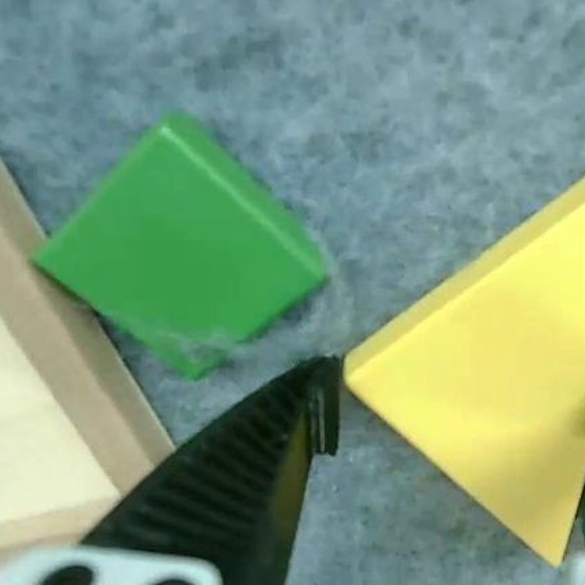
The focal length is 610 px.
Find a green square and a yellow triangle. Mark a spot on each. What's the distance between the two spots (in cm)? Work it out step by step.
Green square: pixel (179, 246), depth ≈ 9.8 cm
Yellow triangle: pixel (527, 381), depth ≈ 10.9 cm
Offset across the image ≈ 6.3 cm
Depth offset = 10.9 - 9.8 = 1.1 cm
Straight-line distance = √(offset across the image² + depth offset²) = √(6.3² + 1.1²) = 6.4 cm
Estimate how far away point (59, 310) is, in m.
0.106
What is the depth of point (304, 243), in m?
0.101
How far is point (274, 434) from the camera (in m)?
0.098
